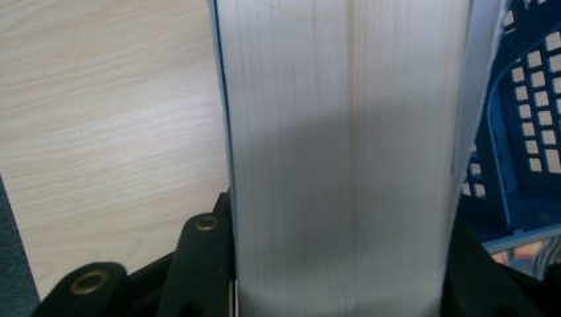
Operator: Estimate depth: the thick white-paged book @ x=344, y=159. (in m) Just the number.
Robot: 0.061
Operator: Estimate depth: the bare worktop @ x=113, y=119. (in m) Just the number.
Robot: 0.284
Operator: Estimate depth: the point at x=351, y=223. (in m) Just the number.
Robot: 0.064
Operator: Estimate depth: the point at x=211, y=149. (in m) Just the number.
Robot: 0.290
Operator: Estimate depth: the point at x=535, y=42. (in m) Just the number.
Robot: 0.163
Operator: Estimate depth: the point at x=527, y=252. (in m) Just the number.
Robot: 0.276
